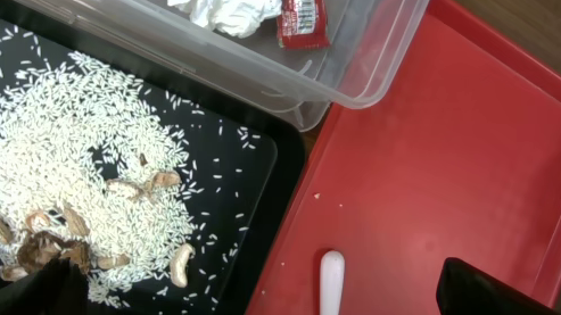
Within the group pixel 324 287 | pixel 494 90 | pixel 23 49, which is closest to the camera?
pixel 23 49

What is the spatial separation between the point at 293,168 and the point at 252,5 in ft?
0.406

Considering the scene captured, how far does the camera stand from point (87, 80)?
25.8 centimetres

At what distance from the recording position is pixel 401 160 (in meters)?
0.339

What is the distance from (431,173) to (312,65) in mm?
152

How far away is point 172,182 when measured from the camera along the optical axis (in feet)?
0.916

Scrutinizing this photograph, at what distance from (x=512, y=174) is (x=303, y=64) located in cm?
24.4

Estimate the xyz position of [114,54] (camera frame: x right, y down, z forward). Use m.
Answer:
(-0.119, -0.074, 0.256)

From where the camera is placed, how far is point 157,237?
27.8cm

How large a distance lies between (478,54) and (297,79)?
246 millimetres

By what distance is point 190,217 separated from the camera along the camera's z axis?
28.6cm

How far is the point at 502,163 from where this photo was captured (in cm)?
37.3

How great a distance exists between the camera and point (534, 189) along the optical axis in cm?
38.7

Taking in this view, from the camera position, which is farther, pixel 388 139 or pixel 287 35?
pixel 388 139

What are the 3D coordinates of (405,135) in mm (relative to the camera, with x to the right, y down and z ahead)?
(113, -20, 339)

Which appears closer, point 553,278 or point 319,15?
point 319,15

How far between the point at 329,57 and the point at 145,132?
16.1 centimetres

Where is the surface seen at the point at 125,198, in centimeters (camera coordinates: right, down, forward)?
(-11.5, 3.0, 26.9)

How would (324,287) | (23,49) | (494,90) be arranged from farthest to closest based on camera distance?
(494,90)
(324,287)
(23,49)

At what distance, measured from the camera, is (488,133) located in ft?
1.203

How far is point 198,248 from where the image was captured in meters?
0.289

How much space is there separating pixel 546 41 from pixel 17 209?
503mm

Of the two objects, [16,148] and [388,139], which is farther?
[388,139]
